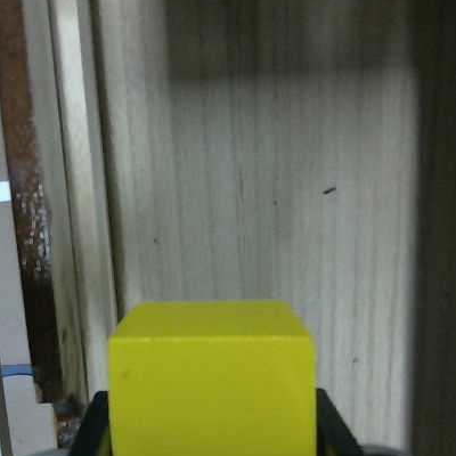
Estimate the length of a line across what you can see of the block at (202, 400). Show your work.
Physical span ≈ 4.9 cm
Opposite edges: (110, 400), (315, 400)
Span in the image = 315 - 110 = 205 px
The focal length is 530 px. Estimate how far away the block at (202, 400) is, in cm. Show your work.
Depth = focal length × physical span / span in the image = 530 × 4.9 / 205 = 12.7 cm
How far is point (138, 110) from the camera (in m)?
0.210
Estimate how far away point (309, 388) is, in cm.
12.4
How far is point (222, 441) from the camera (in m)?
0.126
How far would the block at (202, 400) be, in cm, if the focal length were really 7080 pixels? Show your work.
Depth = focal length × physical span / span in the image = 7080 × 4.9 / 205 = 169.2 cm
